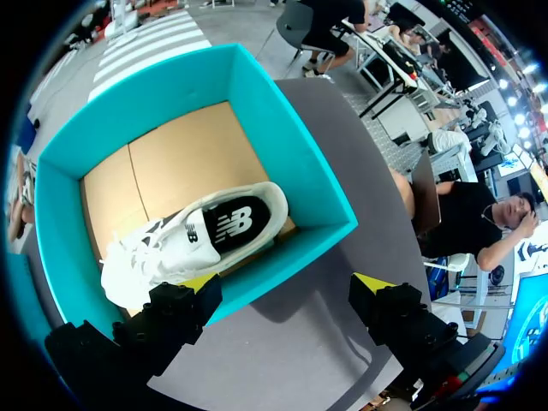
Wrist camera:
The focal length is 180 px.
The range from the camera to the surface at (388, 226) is 379 mm.
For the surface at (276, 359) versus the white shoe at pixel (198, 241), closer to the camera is the white shoe at pixel (198, 241).
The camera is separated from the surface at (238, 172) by 280 mm.
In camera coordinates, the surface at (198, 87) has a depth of 217 mm.
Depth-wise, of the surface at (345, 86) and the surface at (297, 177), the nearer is the surface at (297, 177).
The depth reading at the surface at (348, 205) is 176 mm.
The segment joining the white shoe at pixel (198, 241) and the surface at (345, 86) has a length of 2216 mm.
